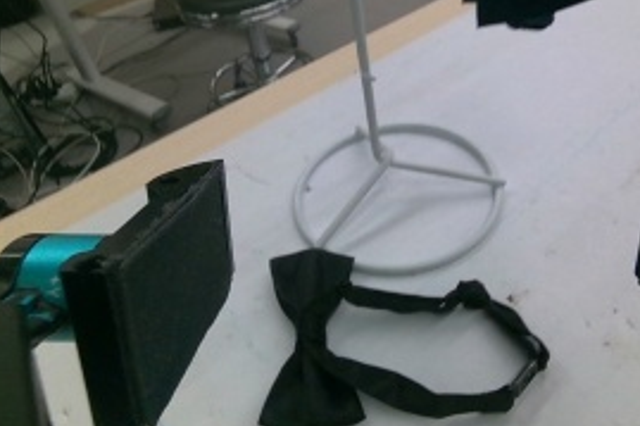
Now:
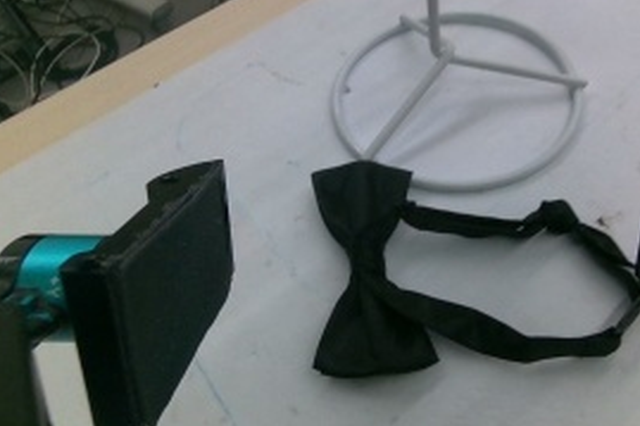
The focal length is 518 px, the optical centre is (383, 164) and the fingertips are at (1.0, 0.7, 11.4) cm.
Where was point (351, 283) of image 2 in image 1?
[295, 351]
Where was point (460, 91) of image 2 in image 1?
[400, 190]
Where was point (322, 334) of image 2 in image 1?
[267, 395]
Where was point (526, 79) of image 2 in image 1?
[456, 180]
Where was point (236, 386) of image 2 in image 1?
out of view
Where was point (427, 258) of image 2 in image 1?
[363, 332]
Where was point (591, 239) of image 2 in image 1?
[500, 314]
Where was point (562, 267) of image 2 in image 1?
[475, 338]
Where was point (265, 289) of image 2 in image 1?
[225, 359]
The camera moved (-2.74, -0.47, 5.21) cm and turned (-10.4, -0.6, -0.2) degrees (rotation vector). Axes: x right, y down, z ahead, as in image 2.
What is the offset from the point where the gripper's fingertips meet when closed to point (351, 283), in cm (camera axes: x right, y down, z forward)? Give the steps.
In image 1: (295, 351)
Lens distortion: small
Without the rotation = (295, 351) rotated by (10.4, 0.6, 0.2) degrees = (304, 250)
Shift in x = 304 - 351 = -47 px
Pixels from centre = 304 - 383 = -79 px
Depth = (focal length × move right - pixels from centre × move ahead) / shift = (518 × (-2.74) - (-79) × 5.21) / (-47) = (-1419.32 - (-411.59)) / (-47) = -1007.73 / (-47) = 21.4 cm
Right of the camera = (x - centre x) × depth / focal length = (351 - 383) × 21.4 / 518 = -1.3 cm
Down from the camera = (y - centre y) × depth / focal length = (283 - 164) × 21.4 / 518 = 4.9 cm
Offset = (right, down, depth) - fingertips = (-1.3, 4.9, 21.4) - (1.0, 0.7, 11.4) = (-2.3, 4.2, 10.0) cm
Between the fingers? no
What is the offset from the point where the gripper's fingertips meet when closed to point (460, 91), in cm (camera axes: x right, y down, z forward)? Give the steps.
In image 1: (400, 190)
Lens distortion: small
Without the rotation = (400, 190) rotated by (10.4, 0.6, 0.2) degrees = (406, 96)
Shift in x = 406 - 460 = -54 px
Pixels from centre = 406 - 383 = 23 px
Depth = (focal length × move right - pixels from centre × move ahead) / shift = (518 × (-2.74) - 23 × 5.21) / (-54) = (-1419.32 - 119.83) / (-54) = -1539.15 / (-54) = 28.5 cm
Right of the camera = (x - centre x) × depth / focal length = (460 - 383) × 28.5 / 518 = 4.2 cm
Down from the camera = (y - centre y) × depth / focal length = (91 - 164) × 28.5 / 518 = -4.0 cm
Offset = (right, down, depth) - fingertips = (4.2, -4.0, 28.5) - (1.0, 0.7, 11.4) = (3.2, -4.7, 17.1) cm
Between the fingers? no
